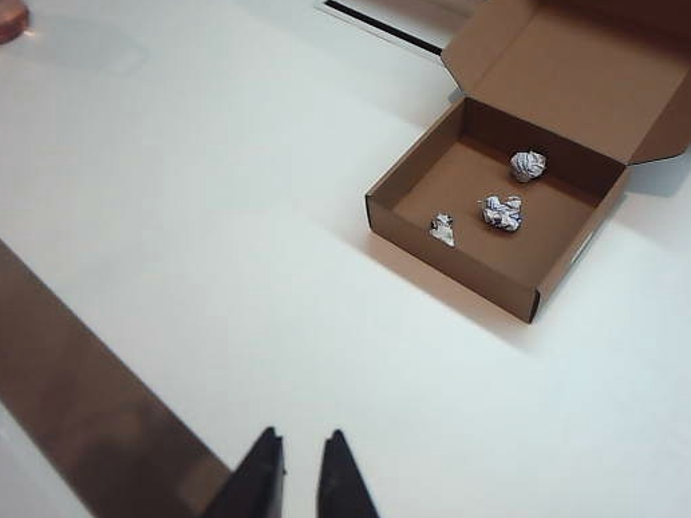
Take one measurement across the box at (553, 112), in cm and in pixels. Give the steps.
True size: about 24.5 cm
Opposite edges: (446, 47), (634, 162)
Size in the image = sqrt((634 - 446)^2 + (162 - 47)^2) = 220 px
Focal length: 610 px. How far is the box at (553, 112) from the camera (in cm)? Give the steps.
Distance from the camera = focal length * true size / size in the image = 610 * 24.5 / 220 = 67.9 cm
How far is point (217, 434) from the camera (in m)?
0.565
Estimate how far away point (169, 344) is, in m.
0.627
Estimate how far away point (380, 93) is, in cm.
82.2
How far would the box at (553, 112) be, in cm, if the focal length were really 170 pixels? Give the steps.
Distance from the camera = focal length * true size / size in the image = 170 * 24.5 / 220 = 18.9 cm
